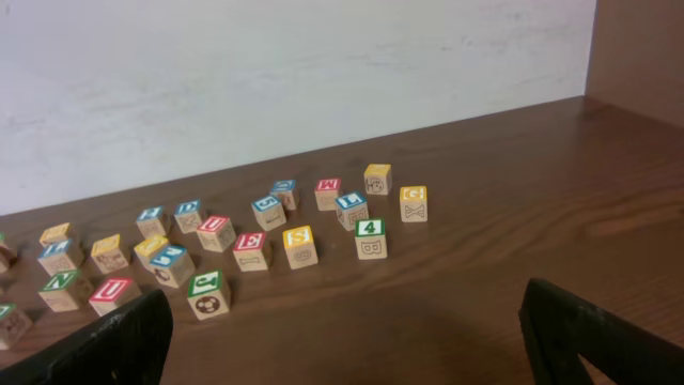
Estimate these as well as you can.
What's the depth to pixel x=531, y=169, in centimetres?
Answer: 45.9 centimetres
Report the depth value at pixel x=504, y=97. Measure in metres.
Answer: 0.629 metres
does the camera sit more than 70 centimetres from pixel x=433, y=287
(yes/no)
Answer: no
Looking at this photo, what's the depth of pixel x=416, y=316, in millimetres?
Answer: 292 millimetres
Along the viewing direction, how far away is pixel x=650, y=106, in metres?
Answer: 0.534 metres
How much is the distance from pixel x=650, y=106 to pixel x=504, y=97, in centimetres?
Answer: 20.8 centimetres
